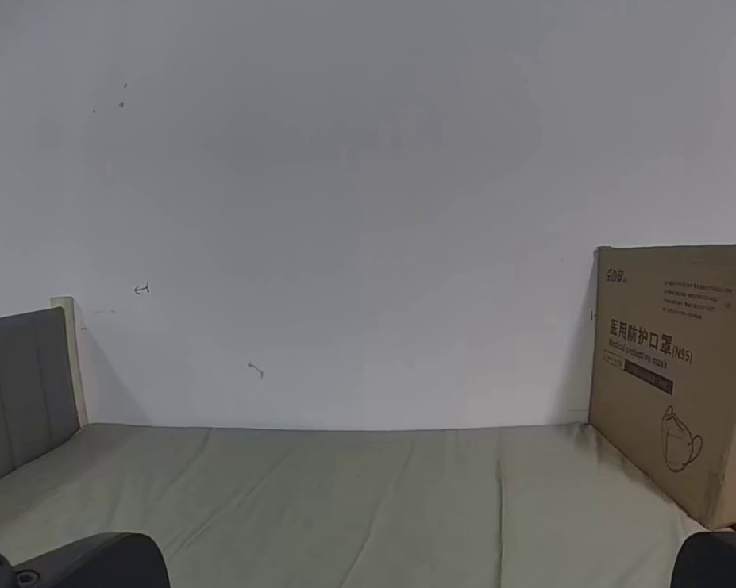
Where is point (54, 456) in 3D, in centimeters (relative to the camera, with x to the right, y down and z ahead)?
(-81.8, 39.3, 93.6)

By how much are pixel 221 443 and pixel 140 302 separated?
46.4 centimetres

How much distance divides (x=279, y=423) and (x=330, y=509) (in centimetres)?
46.8

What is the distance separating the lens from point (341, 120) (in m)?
1.132

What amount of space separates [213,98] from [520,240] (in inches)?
36.19

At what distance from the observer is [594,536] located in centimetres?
60.2

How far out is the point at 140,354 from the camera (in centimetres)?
119.8

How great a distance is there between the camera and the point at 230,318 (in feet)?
3.868

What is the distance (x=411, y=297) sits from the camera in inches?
45.46

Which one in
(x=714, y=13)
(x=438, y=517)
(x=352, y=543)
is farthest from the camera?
(x=714, y=13)

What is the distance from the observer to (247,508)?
757 mm

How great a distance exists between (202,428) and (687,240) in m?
1.495

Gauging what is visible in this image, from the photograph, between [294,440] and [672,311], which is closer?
[672,311]

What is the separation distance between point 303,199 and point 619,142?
881 millimetres

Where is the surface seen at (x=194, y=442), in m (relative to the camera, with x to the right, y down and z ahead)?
(-0.458, 0.375, 1.080)

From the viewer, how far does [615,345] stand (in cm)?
101.0

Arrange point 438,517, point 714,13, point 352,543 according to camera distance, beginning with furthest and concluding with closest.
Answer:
point 714,13 → point 438,517 → point 352,543

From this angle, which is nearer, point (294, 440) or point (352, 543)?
point (352, 543)

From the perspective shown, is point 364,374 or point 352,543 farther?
point 364,374

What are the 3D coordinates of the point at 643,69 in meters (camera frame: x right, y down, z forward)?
(0.783, -0.682, 1.057)

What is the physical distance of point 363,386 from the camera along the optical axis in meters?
1.174

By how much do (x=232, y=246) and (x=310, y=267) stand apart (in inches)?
8.63

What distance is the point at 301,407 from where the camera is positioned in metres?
1.185
